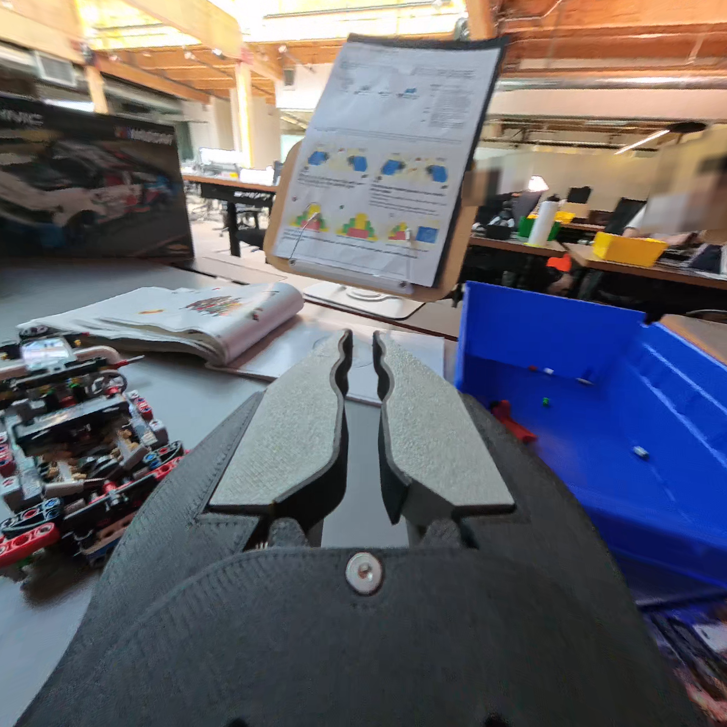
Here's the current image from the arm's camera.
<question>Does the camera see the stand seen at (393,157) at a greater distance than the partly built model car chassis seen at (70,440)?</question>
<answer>yes</answer>
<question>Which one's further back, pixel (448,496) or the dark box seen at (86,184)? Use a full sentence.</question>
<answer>Of the two, pixel (448,496) and the dark box seen at (86,184), the farther is the dark box seen at (86,184).</answer>
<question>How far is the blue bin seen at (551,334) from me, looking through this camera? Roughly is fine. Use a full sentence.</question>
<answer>The photo places the blue bin seen at (551,334) at a depth of 16 inches.</answer>
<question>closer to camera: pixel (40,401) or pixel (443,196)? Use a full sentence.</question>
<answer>Of pixel (40,401) and pixel (443,196), the camera is closer to pixel (40,401).</answer>
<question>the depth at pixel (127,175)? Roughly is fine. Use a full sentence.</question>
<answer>The depth of pixel (127,175) is 25 inches.</answer>
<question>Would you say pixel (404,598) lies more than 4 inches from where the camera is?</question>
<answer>no</answer>
